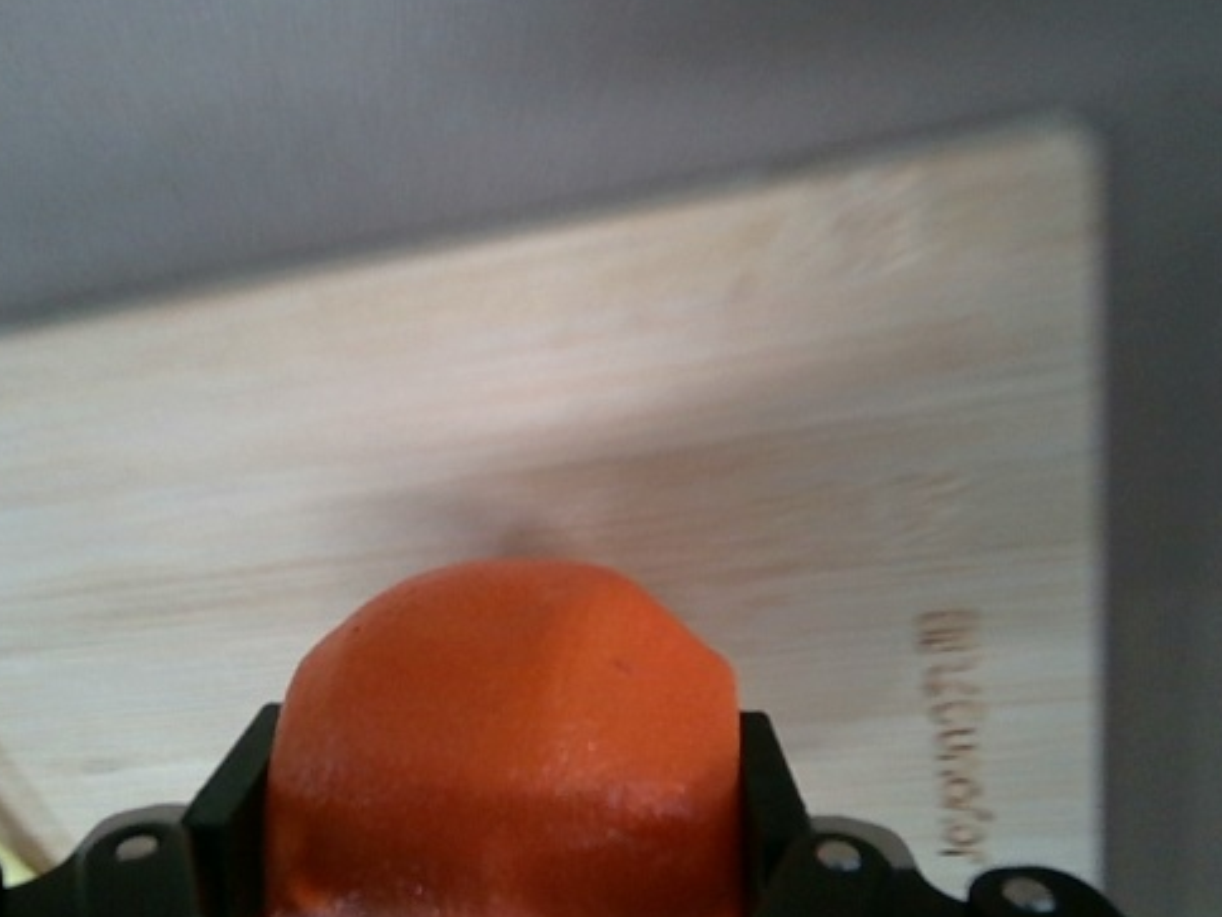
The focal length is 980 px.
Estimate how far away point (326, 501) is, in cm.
19.1
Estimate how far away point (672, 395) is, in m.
0.172
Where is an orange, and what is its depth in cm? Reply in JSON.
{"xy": [503, 809], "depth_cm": 11.4}
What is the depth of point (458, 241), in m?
0.170
